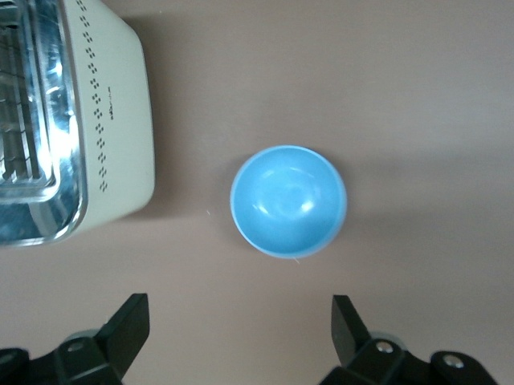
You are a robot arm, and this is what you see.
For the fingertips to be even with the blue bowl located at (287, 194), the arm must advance 0.244 m.
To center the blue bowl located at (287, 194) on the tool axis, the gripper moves 0.047 m to the right and 0.043 m up.
